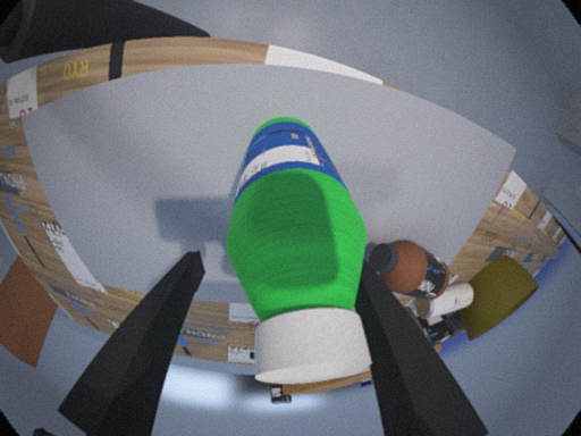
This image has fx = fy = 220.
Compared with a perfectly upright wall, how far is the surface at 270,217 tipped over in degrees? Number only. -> 25
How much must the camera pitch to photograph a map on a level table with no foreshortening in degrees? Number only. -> 39
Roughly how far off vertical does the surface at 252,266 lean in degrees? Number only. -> 25
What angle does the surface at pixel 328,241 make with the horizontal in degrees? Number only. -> 65
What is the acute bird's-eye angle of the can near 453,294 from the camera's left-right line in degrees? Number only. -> 6
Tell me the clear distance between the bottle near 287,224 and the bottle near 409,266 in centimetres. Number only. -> 10
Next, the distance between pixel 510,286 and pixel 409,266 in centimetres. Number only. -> 33
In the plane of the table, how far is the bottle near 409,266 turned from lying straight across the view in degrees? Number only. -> 32
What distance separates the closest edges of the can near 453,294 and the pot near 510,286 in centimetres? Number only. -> 2
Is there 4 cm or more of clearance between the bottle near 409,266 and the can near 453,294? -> Yep
